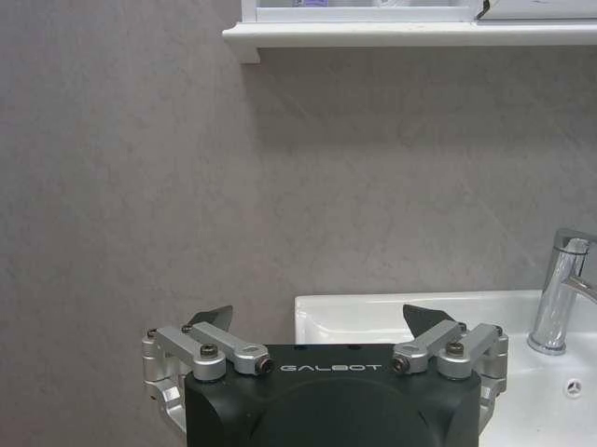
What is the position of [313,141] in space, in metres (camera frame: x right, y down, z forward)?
(0.020, -0.134, 0.561)

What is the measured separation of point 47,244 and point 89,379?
0.843 ft

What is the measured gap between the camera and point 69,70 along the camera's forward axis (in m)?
0.535

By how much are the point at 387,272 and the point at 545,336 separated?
25.6cm

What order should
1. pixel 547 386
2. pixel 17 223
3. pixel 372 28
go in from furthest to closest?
pixel 17 223 > pixel 547 386 > pixel 372 28

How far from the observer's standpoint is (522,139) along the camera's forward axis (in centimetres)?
56.4

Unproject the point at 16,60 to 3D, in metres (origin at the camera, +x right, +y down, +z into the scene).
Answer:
(-0.416, -0.246, 0.532)

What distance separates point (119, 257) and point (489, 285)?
0.622 m

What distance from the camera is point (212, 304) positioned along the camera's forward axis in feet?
2.044

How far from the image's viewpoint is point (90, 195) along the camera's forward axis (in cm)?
57.8

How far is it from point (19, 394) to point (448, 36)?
89.5cm

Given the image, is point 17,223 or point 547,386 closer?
point 547,386

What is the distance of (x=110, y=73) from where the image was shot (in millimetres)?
536

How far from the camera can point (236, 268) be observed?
0.609 meters

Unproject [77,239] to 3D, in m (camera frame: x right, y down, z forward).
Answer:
(-0.364, 0.019, 0.595)

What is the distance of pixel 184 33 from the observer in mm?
525

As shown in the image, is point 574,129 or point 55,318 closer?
point 574,129

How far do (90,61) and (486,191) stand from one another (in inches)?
24.96

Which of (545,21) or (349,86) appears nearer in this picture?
(545,21)

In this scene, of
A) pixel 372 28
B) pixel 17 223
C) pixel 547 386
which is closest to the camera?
pixel 372 28

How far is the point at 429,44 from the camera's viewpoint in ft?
1.425

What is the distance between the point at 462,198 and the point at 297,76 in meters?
0.321

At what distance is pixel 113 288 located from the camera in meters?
0.615
